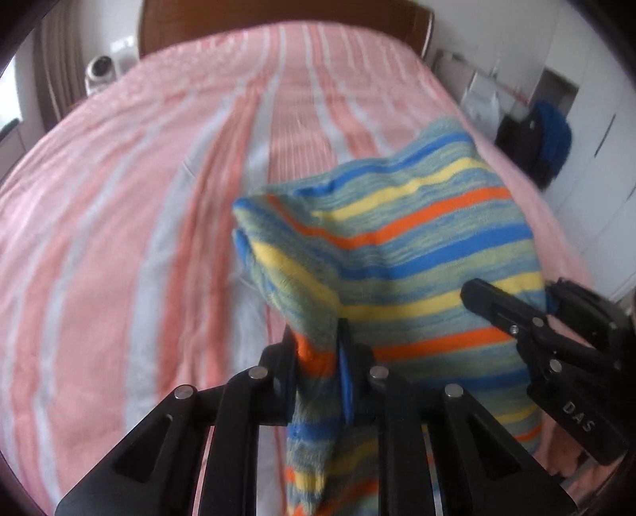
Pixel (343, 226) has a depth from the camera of 16.9 cm.
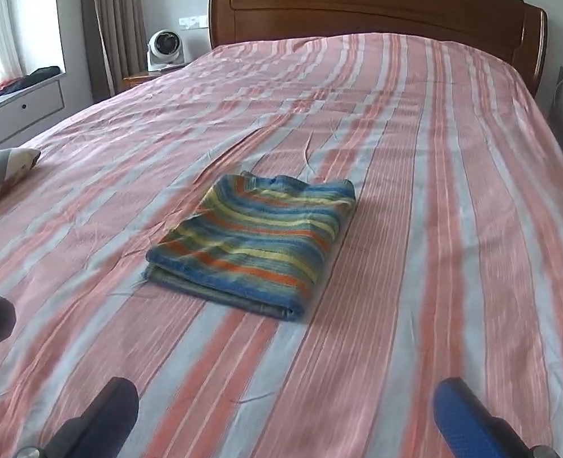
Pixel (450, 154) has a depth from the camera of 68.9 cm.
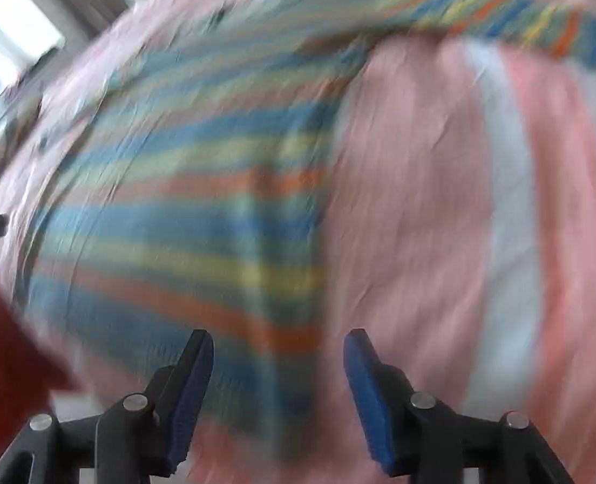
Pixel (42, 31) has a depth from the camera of 156.1 cm.
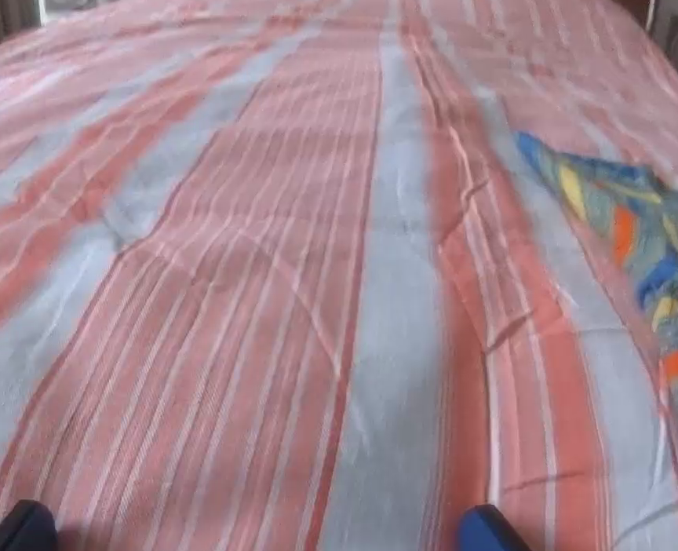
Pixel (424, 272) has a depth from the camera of 16.6 cm.
